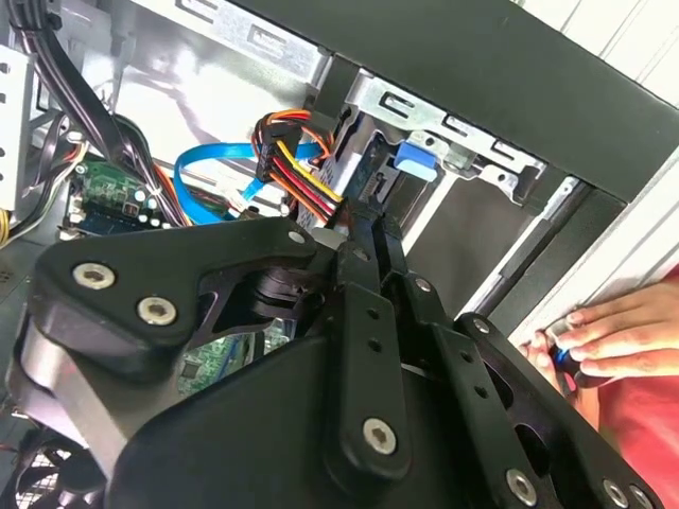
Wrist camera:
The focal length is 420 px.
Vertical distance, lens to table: 31.7 cm
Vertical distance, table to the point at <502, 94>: 17.5 cm
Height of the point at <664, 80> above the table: 0.0 cm
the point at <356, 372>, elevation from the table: 26.6 cm
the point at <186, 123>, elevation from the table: 0.0 cm
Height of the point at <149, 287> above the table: 25.5 cm
